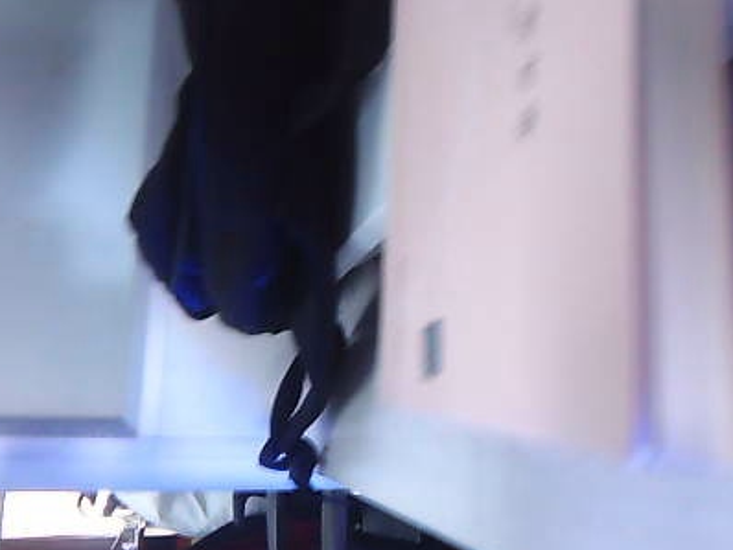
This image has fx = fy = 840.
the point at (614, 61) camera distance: 14.9 cm
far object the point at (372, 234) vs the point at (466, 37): the point at (372, 234)
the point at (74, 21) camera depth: 86.7 cm
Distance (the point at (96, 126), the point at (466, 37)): 70.6 cm
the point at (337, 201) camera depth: 42.5 cm
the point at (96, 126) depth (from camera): 86.0 cm
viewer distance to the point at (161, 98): 87.2 cm
